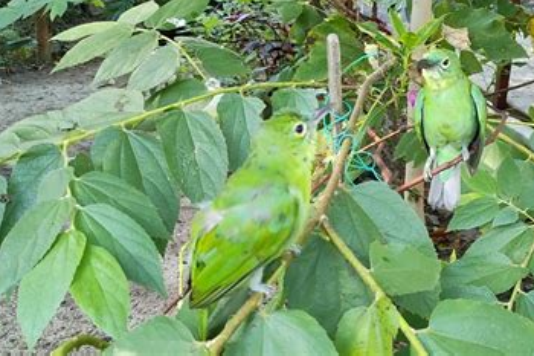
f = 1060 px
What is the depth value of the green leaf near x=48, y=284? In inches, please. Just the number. 32.1
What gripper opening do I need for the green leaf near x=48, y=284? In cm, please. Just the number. 3.2
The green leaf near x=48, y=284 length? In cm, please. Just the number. 9.0
